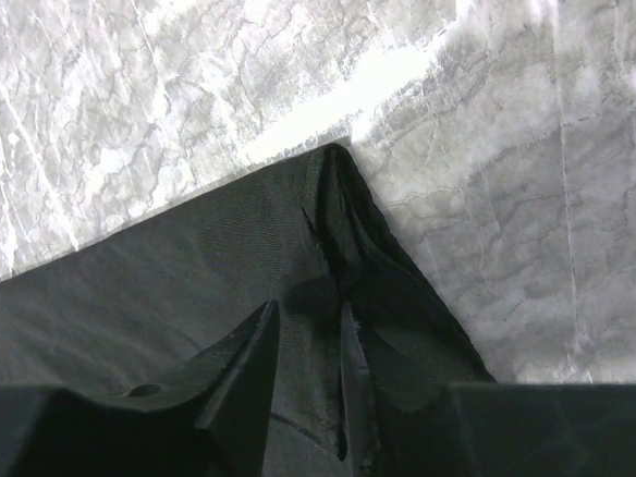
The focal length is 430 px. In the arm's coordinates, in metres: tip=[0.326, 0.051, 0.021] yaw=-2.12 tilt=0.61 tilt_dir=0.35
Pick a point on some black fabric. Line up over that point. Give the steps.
Black fabric: pixel (95, 321)
Where the gripper would land: (313, 306)
Gap right in the picture ~ -0.138 m
Gap up in the picture ~ -0.055 m
Picture right, in the arm's axes = (cos(yaw), sin(yaw)) = (cos(-2.12), sin(-2.12)) = (-0.522, -0.853)
Picture up, in the arm's axes = (-sin(yaw), cos(yaw)) = (0.853, -0.522)
Move = gap right * picture right + gap up * picture up = -0.138 * (-0.522, -0.853) + (-0.055) * (0.853, -0.522) = (0.025, 0.146) m
Target = tip + move = (0.326, 0.051) + (0.025, 0.146) = (0.351, 0.197) m
Length of the move = sqrt(0.025**2 + 0.146**2) = 0.148 m
Lined up to begin with (within 0.02 m)? 0.148 >= 0.02, so no
